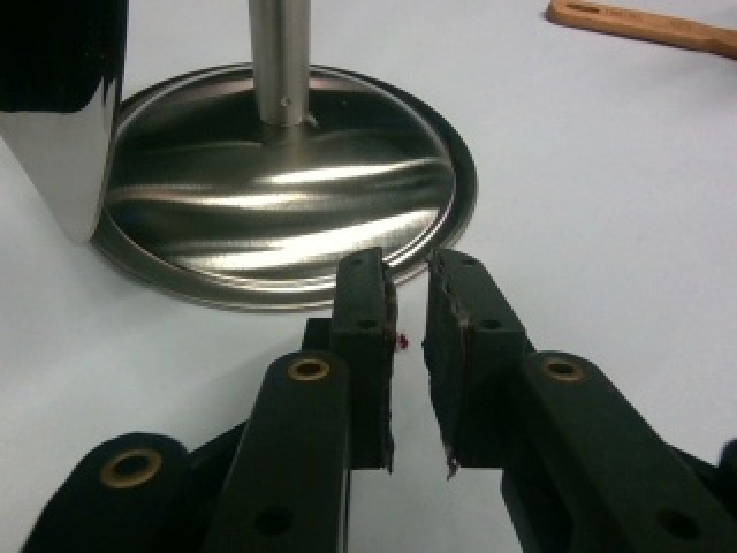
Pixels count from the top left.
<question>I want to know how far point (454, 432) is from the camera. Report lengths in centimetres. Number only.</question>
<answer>8.0</answer>
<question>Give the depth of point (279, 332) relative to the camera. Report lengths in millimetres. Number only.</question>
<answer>136</answer>
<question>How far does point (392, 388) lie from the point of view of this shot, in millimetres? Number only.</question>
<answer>128</answer>
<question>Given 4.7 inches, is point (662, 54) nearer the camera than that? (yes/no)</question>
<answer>no</answer>
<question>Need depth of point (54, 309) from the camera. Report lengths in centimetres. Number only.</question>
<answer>13.4</answer>
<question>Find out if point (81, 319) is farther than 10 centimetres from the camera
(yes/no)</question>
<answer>yes</answer>
